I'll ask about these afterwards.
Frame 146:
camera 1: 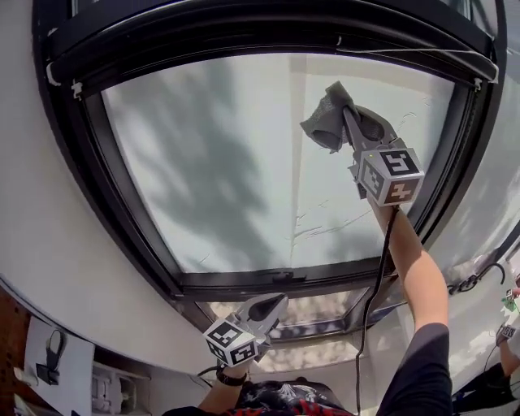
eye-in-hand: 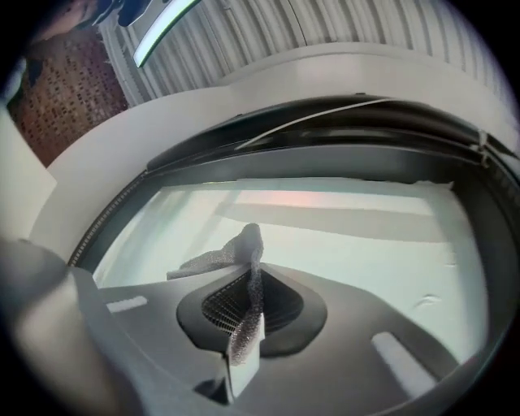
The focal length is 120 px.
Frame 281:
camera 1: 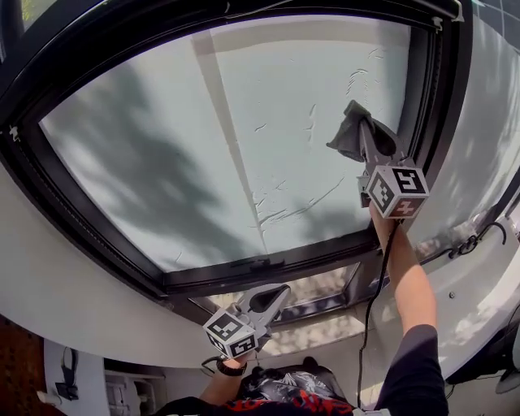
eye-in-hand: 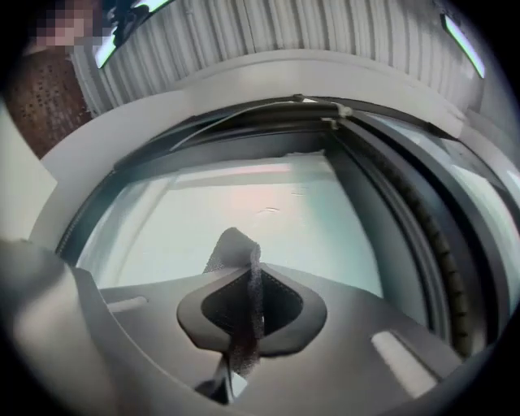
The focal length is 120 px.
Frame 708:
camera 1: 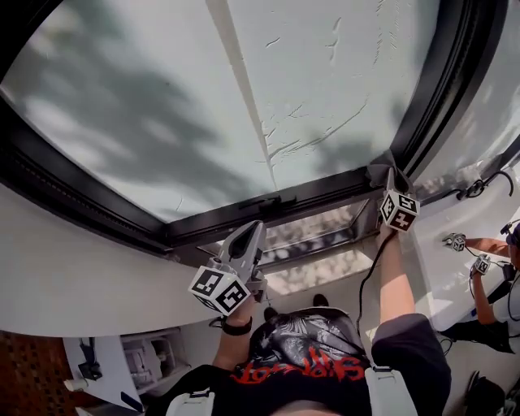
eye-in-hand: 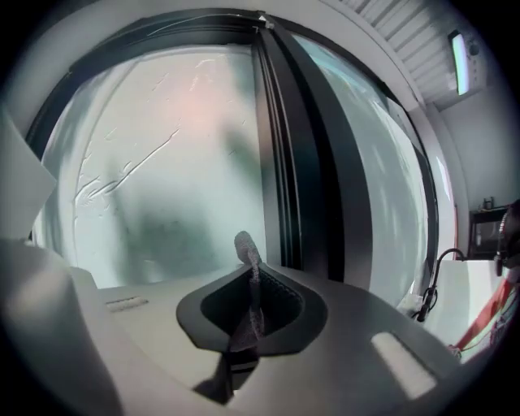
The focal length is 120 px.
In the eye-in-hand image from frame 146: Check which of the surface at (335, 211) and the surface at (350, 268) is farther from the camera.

surface at (335, 211)

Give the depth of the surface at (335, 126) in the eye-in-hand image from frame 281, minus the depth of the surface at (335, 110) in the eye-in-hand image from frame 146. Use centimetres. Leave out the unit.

8.0

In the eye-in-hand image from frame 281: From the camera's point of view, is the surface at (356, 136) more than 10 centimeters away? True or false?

True.

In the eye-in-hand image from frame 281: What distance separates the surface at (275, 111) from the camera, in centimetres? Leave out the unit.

21.1

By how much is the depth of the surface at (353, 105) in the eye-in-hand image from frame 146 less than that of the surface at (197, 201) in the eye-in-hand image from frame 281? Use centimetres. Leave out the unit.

12.9

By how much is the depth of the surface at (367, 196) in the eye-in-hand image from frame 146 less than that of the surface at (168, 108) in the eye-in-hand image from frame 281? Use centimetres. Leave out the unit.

53.5

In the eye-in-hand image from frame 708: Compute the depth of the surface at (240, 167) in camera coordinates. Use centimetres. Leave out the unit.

19.0

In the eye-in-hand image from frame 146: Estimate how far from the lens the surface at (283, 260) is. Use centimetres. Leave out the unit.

12.6

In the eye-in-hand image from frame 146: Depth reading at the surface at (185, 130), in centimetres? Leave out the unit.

57.1

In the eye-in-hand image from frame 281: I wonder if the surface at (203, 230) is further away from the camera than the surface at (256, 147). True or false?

False.

